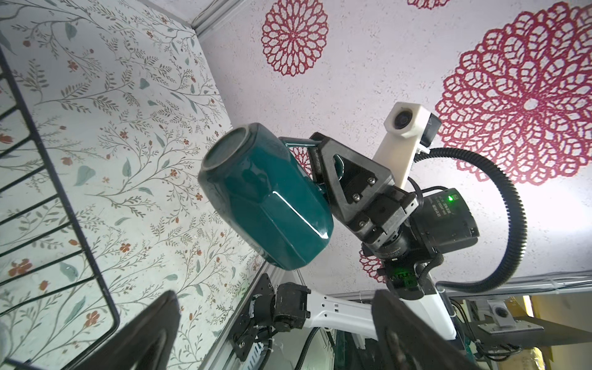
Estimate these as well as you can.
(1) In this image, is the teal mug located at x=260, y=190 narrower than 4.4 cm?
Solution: No.
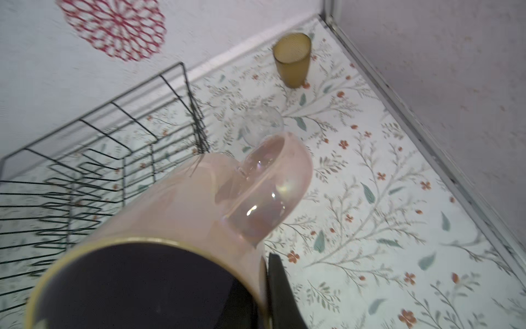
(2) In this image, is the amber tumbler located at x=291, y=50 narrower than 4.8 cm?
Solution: No.
